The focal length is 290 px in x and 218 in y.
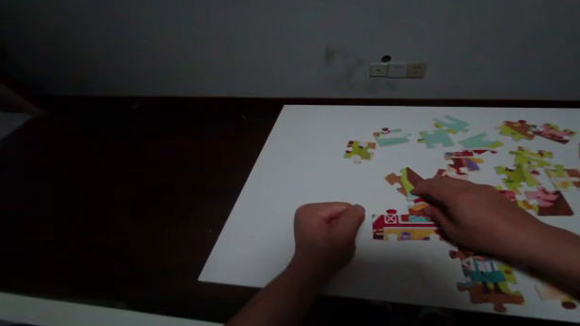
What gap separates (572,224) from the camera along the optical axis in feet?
1.020

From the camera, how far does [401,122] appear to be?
1.673 ft

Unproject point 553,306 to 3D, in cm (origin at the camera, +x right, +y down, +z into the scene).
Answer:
(27.8, 20.0, 25.4)

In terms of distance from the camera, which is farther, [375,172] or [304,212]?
[375,172]

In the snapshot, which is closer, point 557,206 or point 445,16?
point 557,206

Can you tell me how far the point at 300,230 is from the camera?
0.306m

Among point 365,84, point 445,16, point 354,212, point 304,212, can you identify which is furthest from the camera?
point 365,84

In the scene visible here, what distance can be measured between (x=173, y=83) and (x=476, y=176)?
1.543 meters

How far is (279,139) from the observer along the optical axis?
53.5 cm

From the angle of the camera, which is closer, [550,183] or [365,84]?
[550,183]

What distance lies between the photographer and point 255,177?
48.2 centimetres

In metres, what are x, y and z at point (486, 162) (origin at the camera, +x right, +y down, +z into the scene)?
(0.303, -0.002, 0.404)

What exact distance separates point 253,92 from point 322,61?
1.239 feet

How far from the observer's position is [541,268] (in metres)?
0.242

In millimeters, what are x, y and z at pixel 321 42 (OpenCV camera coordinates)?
(150, -699, 1315)

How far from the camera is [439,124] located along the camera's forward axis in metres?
0.488

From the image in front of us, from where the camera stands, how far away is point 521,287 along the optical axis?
274 millimetres

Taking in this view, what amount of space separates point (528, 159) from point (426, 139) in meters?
0.157

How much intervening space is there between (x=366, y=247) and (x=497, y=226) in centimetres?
15.4

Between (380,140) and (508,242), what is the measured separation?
0.931 feet

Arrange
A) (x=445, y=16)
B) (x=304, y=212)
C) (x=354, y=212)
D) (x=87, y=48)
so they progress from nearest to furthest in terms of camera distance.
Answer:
(x=354, y=212), (x=304, y=212), (x=445, y=16), (x=87, y=48)

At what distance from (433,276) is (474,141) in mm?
293

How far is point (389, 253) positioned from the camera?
338mm
